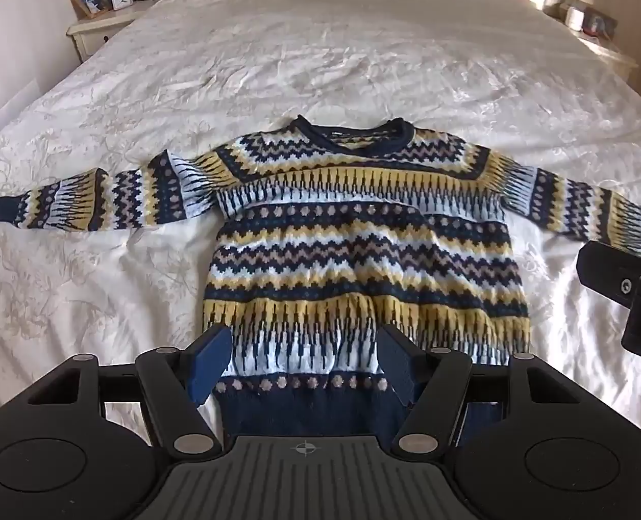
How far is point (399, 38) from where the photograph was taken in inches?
35.17

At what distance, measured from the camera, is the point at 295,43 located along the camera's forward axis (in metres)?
0.837

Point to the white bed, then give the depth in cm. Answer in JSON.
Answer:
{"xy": [309, 57], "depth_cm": 78.0}

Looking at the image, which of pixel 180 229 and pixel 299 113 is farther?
pixel 299 113

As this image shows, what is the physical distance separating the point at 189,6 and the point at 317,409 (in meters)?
1.354

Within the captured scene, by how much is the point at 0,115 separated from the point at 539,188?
5.832 feet

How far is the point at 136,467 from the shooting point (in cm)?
5.2

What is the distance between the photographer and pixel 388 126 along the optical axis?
0.602 meters

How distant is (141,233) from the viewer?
0.461m

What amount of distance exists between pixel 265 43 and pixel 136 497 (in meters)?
0.989

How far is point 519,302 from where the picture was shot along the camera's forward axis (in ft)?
1.294

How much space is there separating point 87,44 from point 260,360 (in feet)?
6.191

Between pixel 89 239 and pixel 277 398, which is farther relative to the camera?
pixel 89 239

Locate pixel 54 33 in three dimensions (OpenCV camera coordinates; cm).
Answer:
(-125.8, -107.1, 122.8)

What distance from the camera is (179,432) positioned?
6.4 cm

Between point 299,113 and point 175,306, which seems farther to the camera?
point 299,113

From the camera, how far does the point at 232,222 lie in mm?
462

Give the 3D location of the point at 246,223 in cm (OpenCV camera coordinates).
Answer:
(-9.0, -4.4, 45.7)
